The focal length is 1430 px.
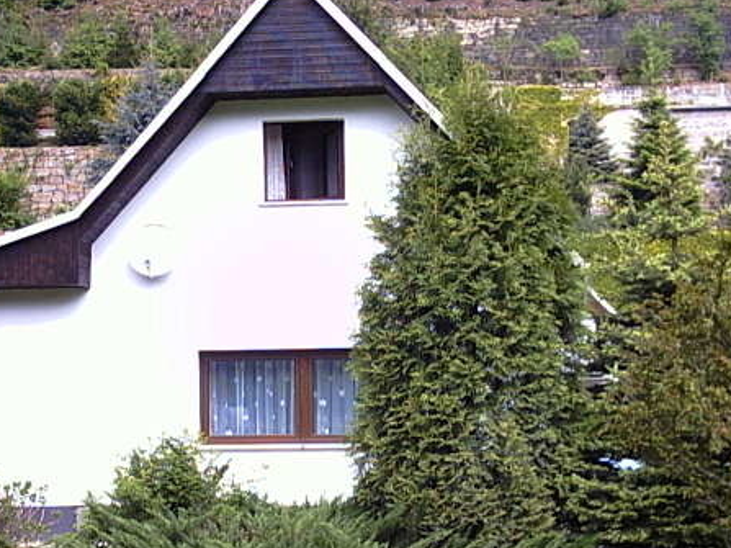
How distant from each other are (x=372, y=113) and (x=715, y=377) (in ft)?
21.4

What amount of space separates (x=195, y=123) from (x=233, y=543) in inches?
252

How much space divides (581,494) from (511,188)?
2.55 metres

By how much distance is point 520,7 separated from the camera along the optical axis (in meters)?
57.8

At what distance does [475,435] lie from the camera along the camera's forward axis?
11473mm

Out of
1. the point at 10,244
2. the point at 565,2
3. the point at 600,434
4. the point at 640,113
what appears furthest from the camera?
the point at 565,2

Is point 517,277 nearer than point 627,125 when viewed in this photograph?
Yes

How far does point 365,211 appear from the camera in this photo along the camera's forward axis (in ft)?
50.1

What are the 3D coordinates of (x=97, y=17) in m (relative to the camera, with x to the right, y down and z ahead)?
(-10.55, -10.11, 55.68)

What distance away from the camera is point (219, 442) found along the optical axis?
597 inches

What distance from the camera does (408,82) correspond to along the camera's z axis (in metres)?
14.6

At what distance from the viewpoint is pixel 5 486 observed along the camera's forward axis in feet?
50.1

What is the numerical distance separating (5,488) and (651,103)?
18882 mm

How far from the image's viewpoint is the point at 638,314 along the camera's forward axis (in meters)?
10.9

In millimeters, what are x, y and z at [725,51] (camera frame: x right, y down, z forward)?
(12437, -7704, 50568)

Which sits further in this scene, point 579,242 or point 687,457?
point 579,242

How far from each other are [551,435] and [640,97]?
34366 mm

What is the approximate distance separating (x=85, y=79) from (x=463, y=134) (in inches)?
1388

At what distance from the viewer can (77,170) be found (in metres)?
40.5

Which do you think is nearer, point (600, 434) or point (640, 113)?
point (600, 434)

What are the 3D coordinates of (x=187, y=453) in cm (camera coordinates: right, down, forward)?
(-156, 158, 1239)

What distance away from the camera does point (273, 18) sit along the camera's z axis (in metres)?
14.9

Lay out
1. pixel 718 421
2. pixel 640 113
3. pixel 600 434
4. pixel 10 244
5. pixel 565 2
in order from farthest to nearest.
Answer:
pixel 565 2
pixel 640 113
pixel 10 244
pixel 600 434
pixel 718 421
